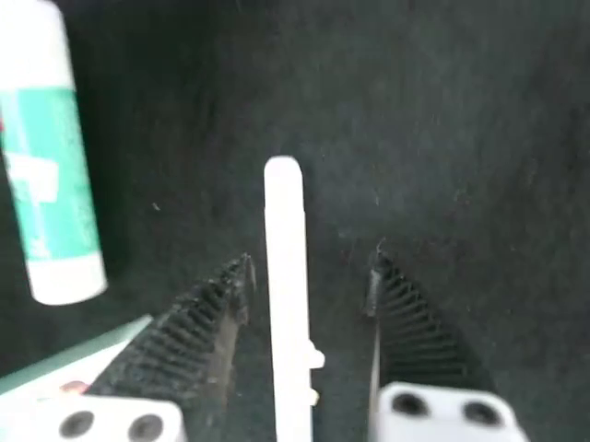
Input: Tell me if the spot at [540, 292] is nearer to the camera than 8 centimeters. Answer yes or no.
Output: no
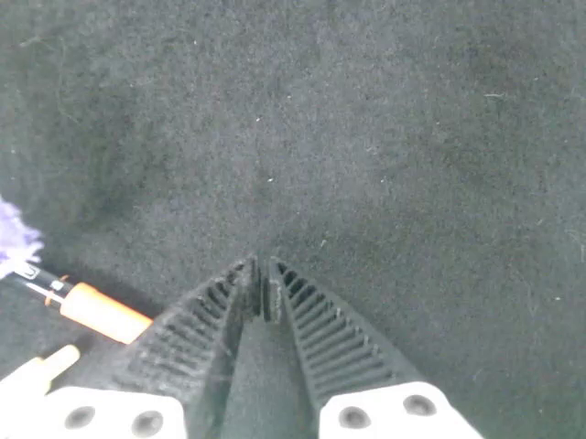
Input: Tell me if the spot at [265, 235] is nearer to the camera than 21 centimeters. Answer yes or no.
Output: yes
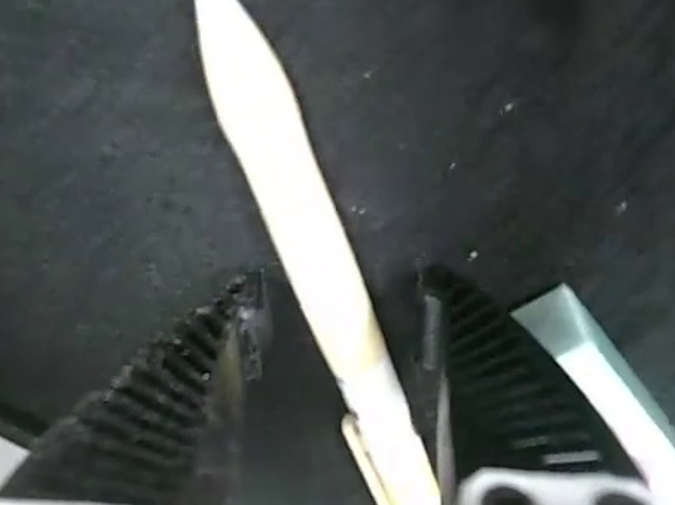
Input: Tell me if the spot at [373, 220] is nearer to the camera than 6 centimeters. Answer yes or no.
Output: no
